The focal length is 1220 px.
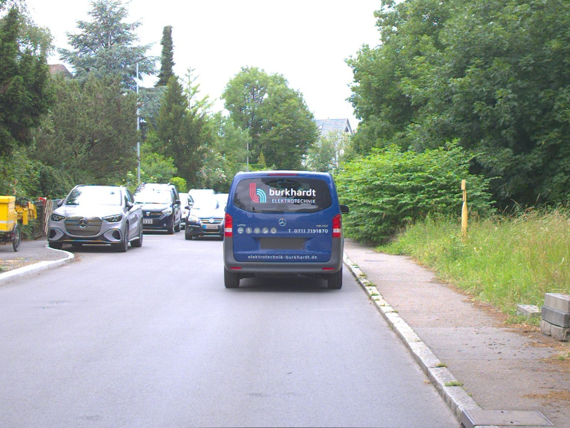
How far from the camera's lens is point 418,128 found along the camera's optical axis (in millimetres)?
44778

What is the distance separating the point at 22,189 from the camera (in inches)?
1268

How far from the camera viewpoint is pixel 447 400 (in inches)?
362

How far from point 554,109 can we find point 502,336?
2273cm

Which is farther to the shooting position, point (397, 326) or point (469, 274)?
point (469, 274)

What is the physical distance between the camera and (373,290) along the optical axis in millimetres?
19277

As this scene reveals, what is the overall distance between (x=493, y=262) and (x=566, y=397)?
1185 centimetres

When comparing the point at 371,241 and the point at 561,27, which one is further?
the point at 561,27

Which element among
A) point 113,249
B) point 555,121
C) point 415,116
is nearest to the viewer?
point 113,249

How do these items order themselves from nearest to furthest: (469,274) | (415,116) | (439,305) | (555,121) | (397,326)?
(397,326) < (439,305) < (469,274) < (555,121) < (415,116)

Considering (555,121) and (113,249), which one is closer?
(113,249)

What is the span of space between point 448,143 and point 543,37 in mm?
5921

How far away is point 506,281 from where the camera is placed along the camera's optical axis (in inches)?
680

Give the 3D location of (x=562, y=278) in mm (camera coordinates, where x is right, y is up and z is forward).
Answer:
(3417, -783, 15026)

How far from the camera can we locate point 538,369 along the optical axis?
10146mm

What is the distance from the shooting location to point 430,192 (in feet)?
103

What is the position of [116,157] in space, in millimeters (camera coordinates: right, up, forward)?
(-6572, 2198, 47551)

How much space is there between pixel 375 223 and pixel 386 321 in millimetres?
18134

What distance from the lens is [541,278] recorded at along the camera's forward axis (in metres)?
15.9

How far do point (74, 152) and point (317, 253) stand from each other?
88.2ft

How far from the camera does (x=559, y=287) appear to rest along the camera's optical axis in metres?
15.1

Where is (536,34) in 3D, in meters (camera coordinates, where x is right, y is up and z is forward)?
(6.87, 4.87, 33.32)

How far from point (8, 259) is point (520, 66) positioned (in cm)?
1607
